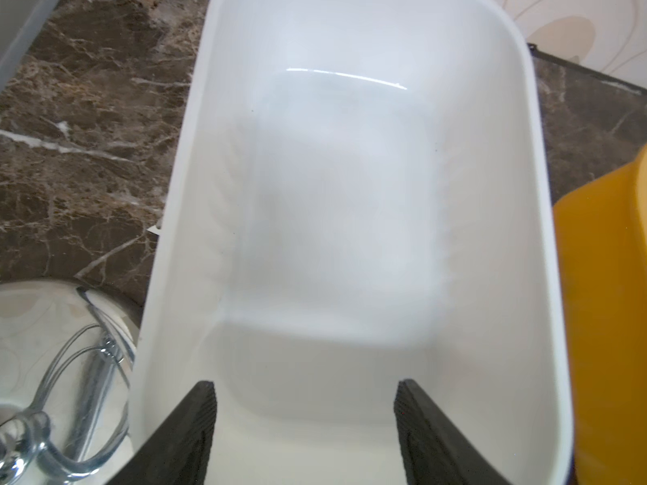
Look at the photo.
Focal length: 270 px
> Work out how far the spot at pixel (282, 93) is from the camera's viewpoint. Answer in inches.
8
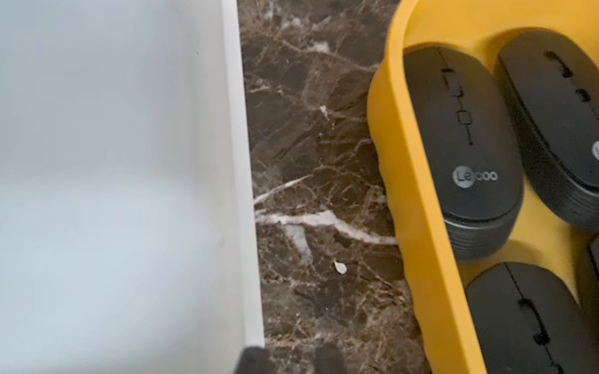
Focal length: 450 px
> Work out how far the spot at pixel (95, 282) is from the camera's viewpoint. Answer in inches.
8
